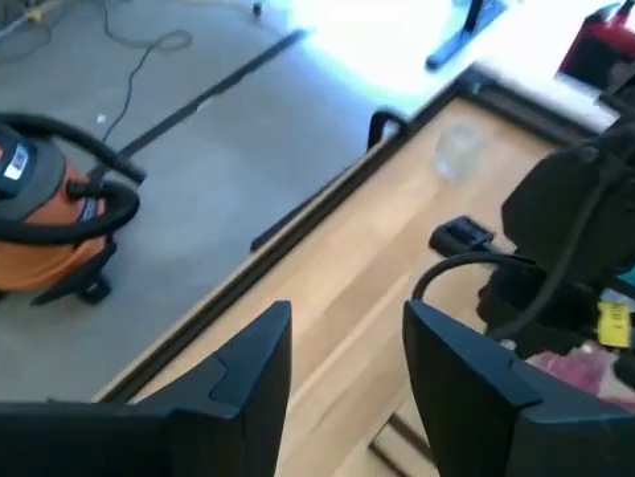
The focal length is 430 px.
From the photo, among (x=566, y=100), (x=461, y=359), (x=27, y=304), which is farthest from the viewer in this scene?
(x=27, y=304)

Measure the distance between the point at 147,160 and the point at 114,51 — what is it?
0.839m

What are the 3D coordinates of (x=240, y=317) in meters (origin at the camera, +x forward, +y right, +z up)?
(0.583, -0.106, -0.108)

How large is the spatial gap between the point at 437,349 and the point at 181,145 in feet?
6.444

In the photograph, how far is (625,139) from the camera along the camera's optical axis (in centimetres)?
19.1

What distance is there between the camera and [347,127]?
1939 millimetres

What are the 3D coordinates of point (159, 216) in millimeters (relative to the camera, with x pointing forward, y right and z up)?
(1690, -631, 87)

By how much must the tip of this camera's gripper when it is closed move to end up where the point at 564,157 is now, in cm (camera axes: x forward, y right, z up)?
(9.8, 11.1, 5.9)

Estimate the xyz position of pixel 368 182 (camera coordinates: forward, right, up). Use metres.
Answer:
(0.711, 0.083, 0.092)

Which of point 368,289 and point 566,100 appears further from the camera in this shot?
point 566,100

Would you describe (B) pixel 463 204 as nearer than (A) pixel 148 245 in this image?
Yes

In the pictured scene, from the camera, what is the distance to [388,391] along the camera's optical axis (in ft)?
1.750

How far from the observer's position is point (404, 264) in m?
0.630

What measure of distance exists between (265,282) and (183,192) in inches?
49.72

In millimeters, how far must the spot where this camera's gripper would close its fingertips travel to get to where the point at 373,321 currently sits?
487

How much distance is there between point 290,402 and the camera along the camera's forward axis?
0.526 m

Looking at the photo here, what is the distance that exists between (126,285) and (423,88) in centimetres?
159.5

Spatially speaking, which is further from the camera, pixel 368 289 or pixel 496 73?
pixel 496 73

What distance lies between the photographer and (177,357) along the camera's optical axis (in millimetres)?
553

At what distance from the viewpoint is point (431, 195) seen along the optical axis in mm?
697

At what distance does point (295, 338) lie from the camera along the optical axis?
0.570 m

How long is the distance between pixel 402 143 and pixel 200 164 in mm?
1270

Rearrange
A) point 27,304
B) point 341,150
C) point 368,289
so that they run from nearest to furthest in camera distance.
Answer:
point 368,289 → point 27,304 → point 341,150

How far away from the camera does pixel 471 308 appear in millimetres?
594

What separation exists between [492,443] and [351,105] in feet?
6.768

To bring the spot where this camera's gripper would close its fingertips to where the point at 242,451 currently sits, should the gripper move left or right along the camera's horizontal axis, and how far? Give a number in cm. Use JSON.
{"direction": "left", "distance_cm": 1.7}

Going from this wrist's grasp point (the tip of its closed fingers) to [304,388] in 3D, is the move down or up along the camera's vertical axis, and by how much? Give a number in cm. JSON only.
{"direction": "down", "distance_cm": 16.8}
